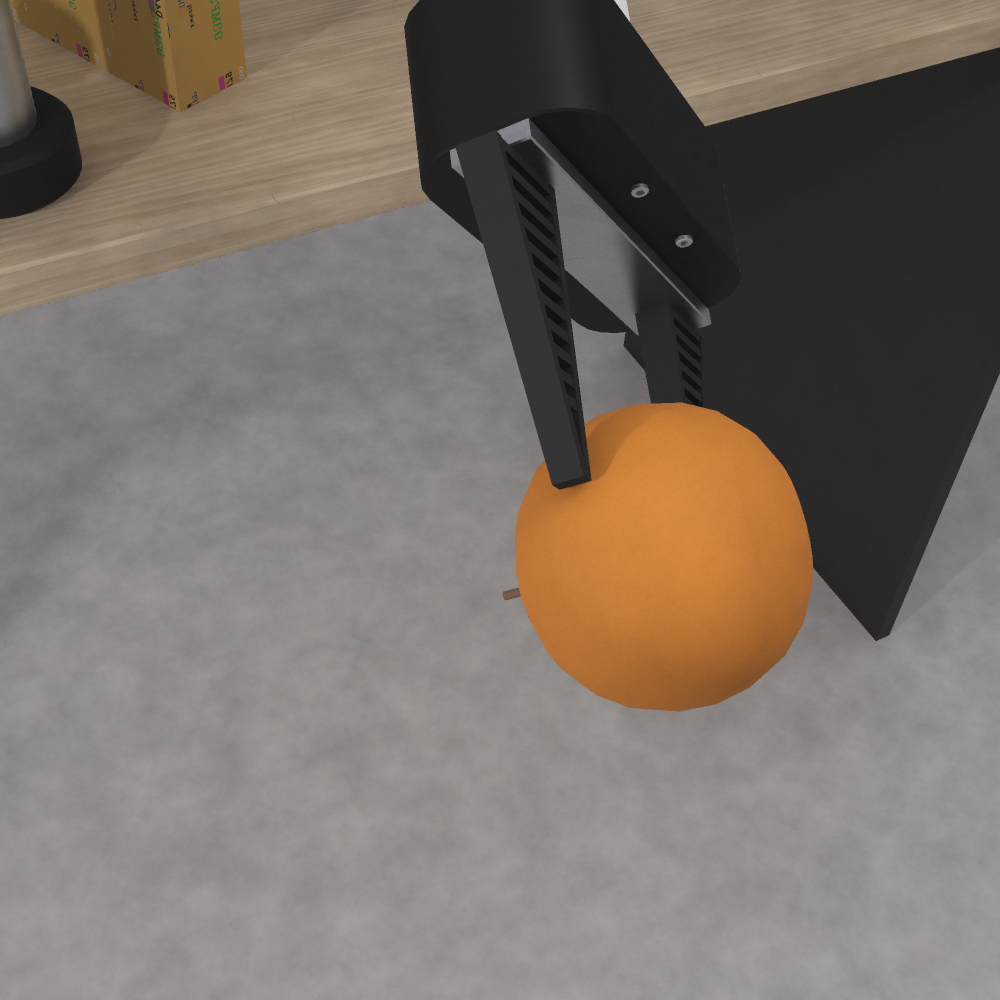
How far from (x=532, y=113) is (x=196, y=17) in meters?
0.552

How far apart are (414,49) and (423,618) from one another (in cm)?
127.8

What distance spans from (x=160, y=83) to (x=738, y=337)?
97.4 centimetres

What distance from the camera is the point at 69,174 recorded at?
0.777m

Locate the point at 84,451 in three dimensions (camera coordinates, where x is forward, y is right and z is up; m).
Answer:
(1.770, -0.537, 0.063)

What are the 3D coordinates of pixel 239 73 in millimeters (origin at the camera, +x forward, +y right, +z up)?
(868, -165, 270)

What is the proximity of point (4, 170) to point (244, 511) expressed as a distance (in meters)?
0.990

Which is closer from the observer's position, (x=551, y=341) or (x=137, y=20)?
(x=551, y=341)

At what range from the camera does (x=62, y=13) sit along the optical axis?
0.867 m

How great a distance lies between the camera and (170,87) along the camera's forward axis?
836 millimetres

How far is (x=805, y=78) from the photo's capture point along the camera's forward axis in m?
0.926

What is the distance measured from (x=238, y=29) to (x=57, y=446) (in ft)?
3.401

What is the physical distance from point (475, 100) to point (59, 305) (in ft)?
5.715

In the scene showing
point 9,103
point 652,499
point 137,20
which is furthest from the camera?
point 137,20

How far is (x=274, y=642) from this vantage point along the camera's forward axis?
5.181ft

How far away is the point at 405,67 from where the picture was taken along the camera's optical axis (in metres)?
0.892

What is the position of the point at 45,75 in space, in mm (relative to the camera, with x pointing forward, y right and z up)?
(867, -288, 269)

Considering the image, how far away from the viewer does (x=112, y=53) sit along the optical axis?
0.856m

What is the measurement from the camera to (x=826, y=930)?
137.1 cm

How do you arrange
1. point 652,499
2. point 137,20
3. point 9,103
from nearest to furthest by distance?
1. point 652,499
2. point 9,103
3. point 137,20

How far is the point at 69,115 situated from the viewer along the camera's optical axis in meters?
0.780
